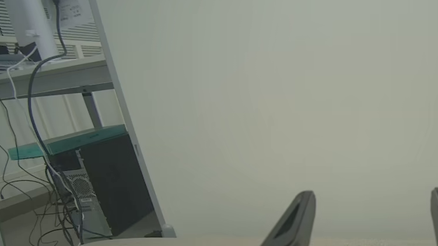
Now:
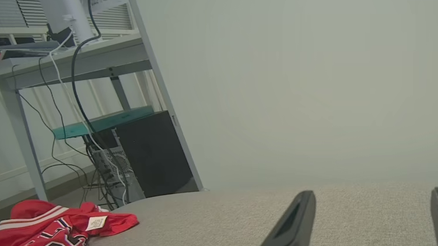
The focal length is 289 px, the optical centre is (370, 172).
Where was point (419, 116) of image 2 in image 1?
[403, 159]
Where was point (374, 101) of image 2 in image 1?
[355, 141]
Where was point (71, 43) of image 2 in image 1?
[37, 58]
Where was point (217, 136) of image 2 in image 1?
[182, 168]
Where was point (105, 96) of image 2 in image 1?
[79, 111]
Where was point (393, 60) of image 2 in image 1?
[377, 100]
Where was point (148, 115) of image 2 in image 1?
[118, 135]
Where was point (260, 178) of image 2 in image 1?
[228, 215]
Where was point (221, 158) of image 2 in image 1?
[186, 192]
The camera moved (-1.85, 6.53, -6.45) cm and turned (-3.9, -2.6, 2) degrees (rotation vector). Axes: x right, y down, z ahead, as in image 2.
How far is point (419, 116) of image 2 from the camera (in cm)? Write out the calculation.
In image 1: (403, 159)
Lens distortion: small
With the camera's turn undone = (403, 159) rotated by (3.9, 2.6, -2) degrees = (416, 138)
Parallax in y = 138 − 116 = 22 px
Pixels from centre = 138 − 172 = -34 px
Depth = (focal length × move down − pixels from centre × move ahead) / parallax = (289 × 6.53 − (-34) × (-6.45)) / 22 = (1887.17 − 219.3) / 22 = 1667.87 / 22 = 75.8 cm
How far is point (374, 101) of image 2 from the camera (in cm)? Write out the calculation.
In image 1: (355, 141)
Lens distortion: small
With the camera's turn undone = (355, 141) rotated by (3.9, 2.6, -2) degrees = (367, 121)
Parallax in y = 121 − 101 = 20 px
Pixels from centre = 121 − 172 = -51 px
Depth = (focal length × move down − pixels from centre × move ahead) / parallax = (289 × 6.53 − (-51) × (-6.45)) / 20 = (1887.17 − 328.95) / 20 = 1558.22 / 20 = 77.9 cm
